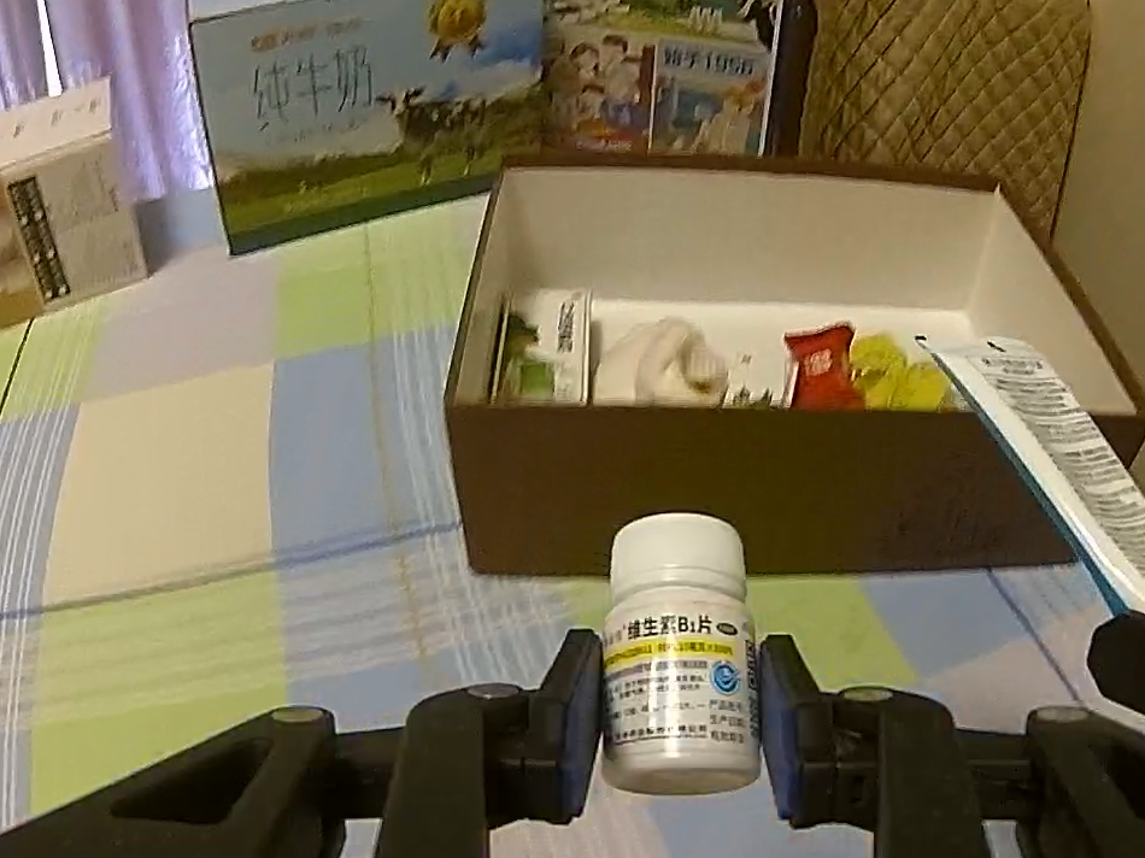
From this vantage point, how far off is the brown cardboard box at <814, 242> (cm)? 60.7
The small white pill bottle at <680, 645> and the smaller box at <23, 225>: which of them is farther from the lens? smaller box
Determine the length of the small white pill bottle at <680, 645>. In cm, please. 4.8
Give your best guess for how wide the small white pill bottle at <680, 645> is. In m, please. 0.025
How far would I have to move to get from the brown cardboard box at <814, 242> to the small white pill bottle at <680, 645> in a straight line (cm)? 50.2
